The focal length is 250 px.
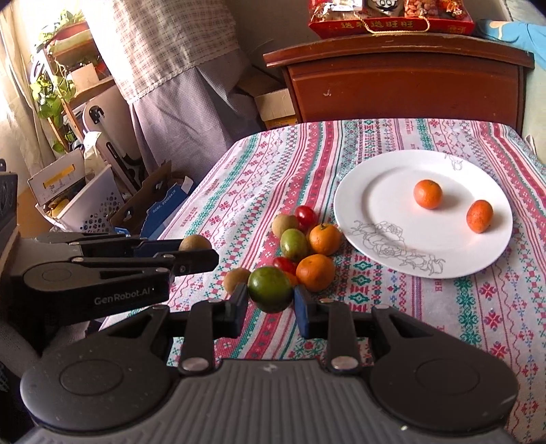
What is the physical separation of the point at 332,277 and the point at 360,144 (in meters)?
0.253

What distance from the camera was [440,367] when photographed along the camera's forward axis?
0.047 m

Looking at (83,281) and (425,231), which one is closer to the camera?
(83,281)

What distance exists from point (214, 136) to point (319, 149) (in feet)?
1.066

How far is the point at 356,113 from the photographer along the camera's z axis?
402mm

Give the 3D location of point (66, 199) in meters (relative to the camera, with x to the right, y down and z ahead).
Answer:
(-0.615, -0.091, 0.586)

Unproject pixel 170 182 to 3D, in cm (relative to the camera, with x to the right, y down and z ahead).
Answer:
(-27.7, -13.4, 67.0)

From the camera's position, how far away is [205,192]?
39.5 cm

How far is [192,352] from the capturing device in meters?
0.062

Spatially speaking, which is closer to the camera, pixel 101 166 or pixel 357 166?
pixel 357 166

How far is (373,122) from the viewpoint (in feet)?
1.235

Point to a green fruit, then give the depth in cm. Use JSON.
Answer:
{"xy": [269, 288], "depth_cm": 14.0}

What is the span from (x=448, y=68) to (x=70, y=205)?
0.867 m

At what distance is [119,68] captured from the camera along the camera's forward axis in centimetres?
48.9

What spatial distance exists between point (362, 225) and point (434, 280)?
89 millimetres

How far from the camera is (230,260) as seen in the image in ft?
0.891

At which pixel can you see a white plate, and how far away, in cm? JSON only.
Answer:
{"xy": [375, 198], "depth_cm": 26.7}

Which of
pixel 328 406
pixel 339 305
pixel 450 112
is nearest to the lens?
pixel 328 406

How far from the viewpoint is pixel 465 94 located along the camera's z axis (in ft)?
0.925
